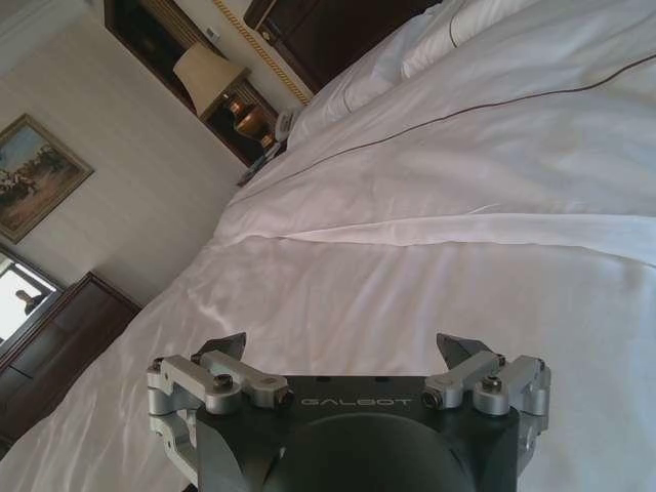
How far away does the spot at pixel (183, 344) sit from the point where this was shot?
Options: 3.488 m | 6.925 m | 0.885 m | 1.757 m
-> 0.885 m
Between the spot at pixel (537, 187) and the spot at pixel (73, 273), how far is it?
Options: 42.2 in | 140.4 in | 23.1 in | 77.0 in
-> 140.4 in
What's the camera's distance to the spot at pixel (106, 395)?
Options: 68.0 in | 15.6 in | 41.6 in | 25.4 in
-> 41.6 in
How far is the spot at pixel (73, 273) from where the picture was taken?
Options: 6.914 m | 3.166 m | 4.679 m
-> 3.166 m
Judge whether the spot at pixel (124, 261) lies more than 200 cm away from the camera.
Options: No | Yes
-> Yes
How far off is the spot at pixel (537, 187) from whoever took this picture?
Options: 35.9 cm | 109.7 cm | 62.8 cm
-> 35.9 cm
